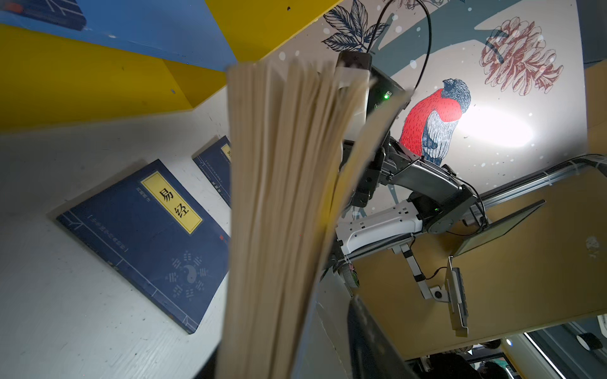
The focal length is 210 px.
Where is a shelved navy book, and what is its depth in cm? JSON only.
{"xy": [144, 224], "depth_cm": 26.2}
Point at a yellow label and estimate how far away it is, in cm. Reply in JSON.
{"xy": [156, 184], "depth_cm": 29.7}
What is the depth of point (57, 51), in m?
0.252
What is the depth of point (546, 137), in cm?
67.9
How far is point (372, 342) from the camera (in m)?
0.068
